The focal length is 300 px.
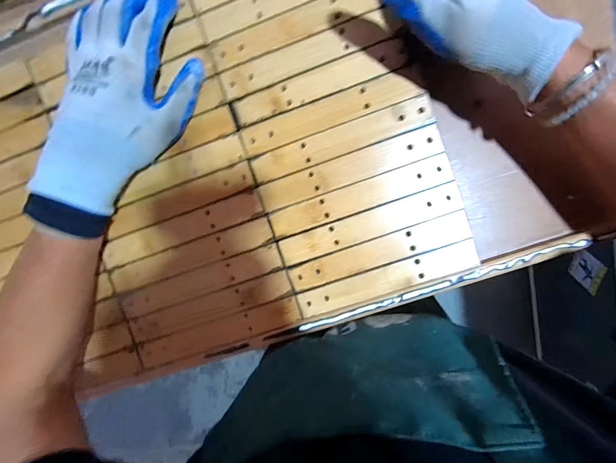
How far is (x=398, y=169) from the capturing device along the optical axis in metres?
0.291

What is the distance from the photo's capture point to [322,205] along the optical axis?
0.301 meters

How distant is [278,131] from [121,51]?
5.70 inches

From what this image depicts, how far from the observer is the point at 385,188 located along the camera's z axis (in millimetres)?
293

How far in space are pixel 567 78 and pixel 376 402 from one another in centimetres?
26.0

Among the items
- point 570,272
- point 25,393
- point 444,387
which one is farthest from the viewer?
point 570,272

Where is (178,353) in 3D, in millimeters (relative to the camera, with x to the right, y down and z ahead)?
(-142, 134, 332)

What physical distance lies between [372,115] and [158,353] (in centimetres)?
33.5

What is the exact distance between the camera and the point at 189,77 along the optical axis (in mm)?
275

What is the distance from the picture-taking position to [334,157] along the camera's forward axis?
29.6 centimetres

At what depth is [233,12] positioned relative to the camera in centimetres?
29.1

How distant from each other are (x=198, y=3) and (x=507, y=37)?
10.63 inches

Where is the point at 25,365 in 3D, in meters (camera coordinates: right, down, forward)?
(-0.236, 0.112, 0.252)

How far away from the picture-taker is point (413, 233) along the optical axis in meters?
0.295

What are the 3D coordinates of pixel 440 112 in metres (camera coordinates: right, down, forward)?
(0.126, -0.113, 0.288)

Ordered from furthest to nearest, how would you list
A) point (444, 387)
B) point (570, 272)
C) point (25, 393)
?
point (570, 272) > point (25, 393) > point (444, 387)

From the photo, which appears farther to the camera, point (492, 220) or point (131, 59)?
point (492, 220)

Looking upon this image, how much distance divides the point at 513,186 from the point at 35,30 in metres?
0.508

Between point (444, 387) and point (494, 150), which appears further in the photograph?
point (494, 150)

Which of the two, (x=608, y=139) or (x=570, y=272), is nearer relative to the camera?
(x=608, y=139)

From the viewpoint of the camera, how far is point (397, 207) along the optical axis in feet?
0.964

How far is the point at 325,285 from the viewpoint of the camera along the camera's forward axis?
30.8cm

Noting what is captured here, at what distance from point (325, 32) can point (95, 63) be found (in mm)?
201
